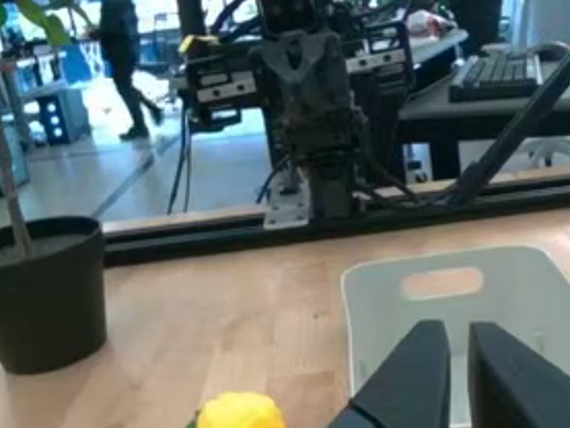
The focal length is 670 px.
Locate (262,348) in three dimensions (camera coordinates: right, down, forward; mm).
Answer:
(-16, 107, 534)

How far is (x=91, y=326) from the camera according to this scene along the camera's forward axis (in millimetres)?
572

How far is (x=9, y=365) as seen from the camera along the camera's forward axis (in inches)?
22.13

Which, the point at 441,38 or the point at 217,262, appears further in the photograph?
the point at 441,38

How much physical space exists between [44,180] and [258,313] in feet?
15.726

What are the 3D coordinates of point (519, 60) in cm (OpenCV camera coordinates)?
(47.5, -31.2, 130.2)

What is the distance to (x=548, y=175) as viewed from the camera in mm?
816

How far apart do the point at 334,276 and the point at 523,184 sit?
29.1cm

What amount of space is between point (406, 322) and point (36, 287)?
0.274m

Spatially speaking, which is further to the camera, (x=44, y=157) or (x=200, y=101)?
(x=44, y=157)

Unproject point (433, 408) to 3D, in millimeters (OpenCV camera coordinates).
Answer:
(16, 22, 72)

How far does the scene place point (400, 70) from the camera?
0.553 meters

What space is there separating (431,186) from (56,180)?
4512 mm

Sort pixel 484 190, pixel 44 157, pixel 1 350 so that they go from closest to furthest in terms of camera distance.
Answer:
pixel 1 350 < pixel 484 190 < pixel 44 157

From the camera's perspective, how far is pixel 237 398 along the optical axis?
0.389 metres

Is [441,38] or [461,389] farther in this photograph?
[441,38]

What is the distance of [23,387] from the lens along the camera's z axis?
54.4 centimetres

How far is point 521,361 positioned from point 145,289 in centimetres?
63.8

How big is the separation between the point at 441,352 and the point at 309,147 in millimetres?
647

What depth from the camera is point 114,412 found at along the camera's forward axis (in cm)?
48.3

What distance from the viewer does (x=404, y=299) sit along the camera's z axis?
0.458 meters

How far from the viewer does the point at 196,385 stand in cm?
50.0

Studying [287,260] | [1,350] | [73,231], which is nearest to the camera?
[1,350]
